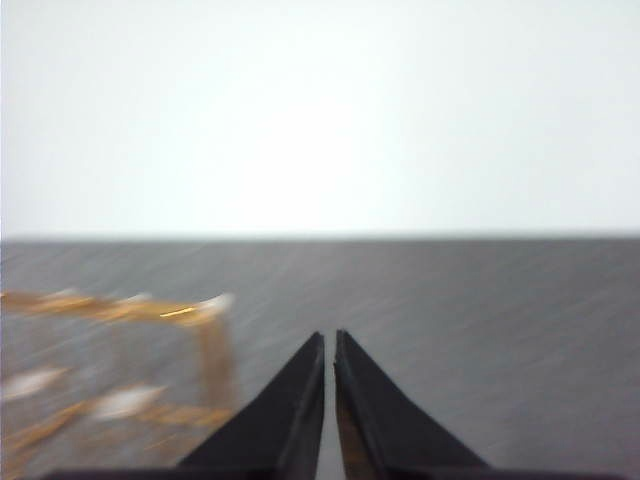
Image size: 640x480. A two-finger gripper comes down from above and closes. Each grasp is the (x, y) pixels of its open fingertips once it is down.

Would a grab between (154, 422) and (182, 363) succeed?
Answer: No

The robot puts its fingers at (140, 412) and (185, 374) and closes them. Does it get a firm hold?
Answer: No

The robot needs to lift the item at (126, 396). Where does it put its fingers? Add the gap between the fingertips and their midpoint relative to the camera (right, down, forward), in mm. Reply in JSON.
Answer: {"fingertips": [[104, 454], [181, 413]], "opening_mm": 50, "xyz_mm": [-121, 128, 298]}

